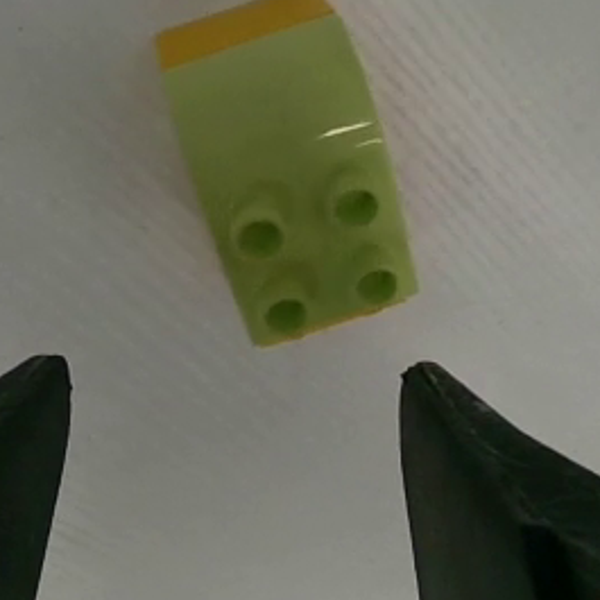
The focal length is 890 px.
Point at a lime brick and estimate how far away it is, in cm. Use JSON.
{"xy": [290, 170], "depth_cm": 14.2}
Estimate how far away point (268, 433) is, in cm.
21.9
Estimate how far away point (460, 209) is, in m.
0.192
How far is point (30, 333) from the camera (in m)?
0.192
